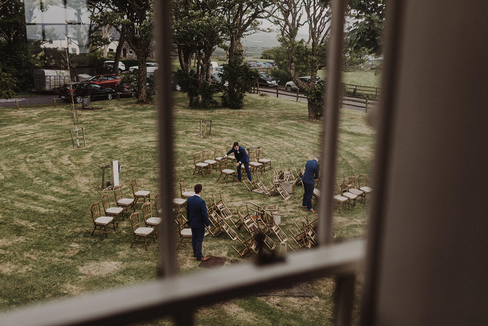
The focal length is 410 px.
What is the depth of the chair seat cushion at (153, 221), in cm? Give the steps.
Endpoints: (145, 220), (161, 221)
Physical span ~ 31.9 cm
Span in pixels = sqrt((161 - 145)**2 + (221 - 220)**2) = 16 px
Depth = focal length * physical span / span in pixels = 410 * 31.9 / 16 = 817.4 cm
